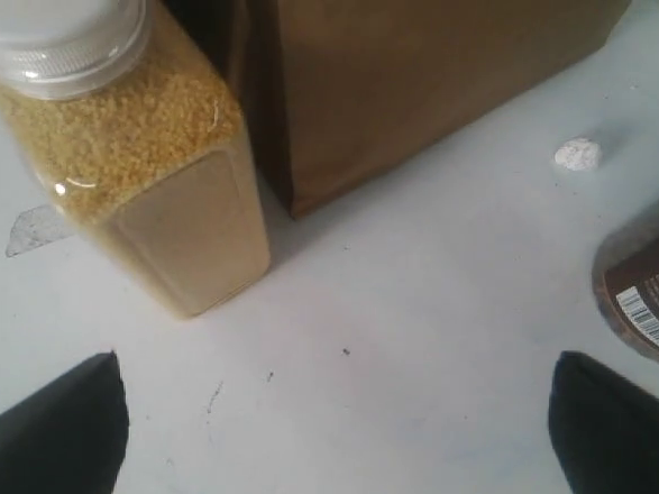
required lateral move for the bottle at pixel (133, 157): left
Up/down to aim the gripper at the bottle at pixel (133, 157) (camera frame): up
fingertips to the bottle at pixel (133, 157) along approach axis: 4 centimeters
